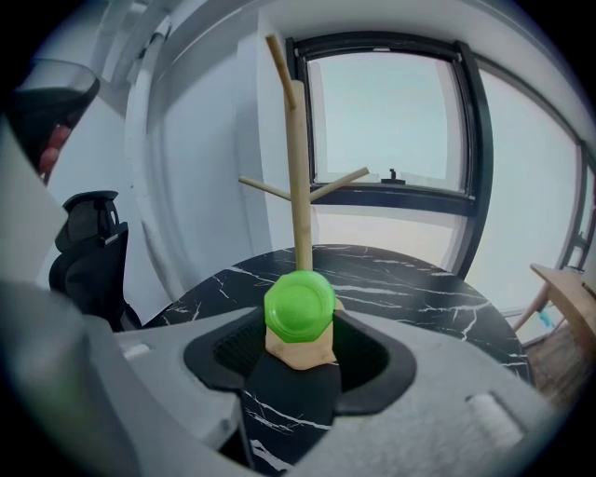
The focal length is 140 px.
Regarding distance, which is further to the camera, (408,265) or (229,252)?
(229,252)

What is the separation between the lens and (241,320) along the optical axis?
79mm

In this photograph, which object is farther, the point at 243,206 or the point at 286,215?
the point at 286,215

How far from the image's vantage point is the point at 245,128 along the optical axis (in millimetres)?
375

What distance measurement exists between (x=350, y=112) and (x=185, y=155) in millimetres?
847

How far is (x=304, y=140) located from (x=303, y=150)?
11 mm

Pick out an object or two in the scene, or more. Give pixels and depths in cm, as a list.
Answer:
- green cup [299,305]: 9.9 cm

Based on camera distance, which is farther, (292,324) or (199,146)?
(199,146)

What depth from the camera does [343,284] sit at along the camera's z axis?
12.92 inches

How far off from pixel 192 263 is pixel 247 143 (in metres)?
0.922

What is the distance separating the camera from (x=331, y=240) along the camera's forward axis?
2.678ft

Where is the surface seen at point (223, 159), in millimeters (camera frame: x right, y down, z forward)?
(-297, -301, 461)

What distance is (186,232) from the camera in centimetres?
74.9

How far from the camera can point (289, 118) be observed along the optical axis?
0.365 feet

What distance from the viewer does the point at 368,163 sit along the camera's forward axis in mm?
610

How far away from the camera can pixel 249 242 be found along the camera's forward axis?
1.837 feet

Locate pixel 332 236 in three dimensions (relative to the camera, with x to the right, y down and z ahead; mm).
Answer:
(192, -9, 801)

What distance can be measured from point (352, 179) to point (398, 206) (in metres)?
0.604
